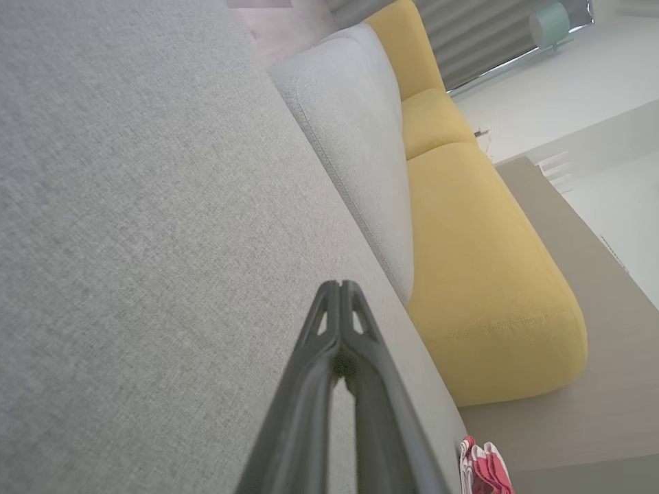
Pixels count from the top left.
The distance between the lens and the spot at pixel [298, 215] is 297 mm.
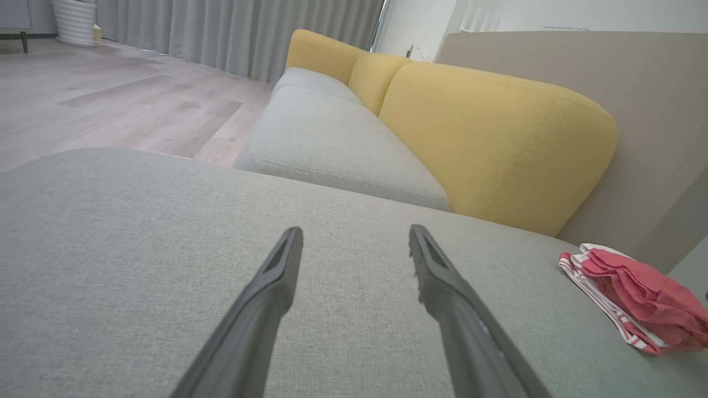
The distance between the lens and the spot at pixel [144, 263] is 223 mm.
